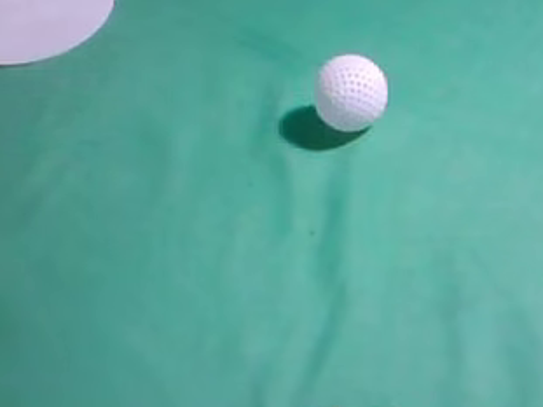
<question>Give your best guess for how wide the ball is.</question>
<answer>3.7 centimeters.</answer>
